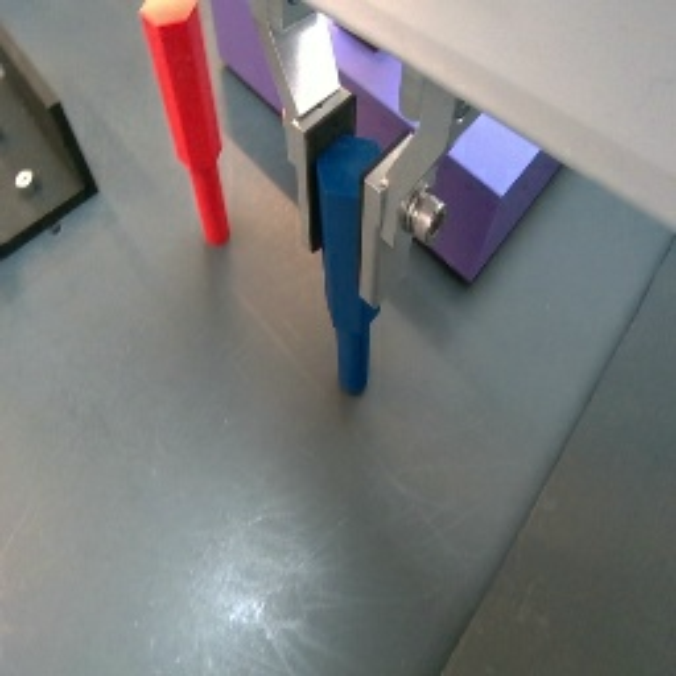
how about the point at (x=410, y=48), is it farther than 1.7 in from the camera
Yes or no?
Yes.
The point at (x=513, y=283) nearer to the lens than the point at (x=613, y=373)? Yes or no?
No.
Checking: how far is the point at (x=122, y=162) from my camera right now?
10.6 in.
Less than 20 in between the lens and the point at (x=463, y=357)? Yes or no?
Yes.
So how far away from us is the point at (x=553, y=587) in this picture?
5.9 in.
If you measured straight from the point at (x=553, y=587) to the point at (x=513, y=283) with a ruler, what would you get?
5.1 in.
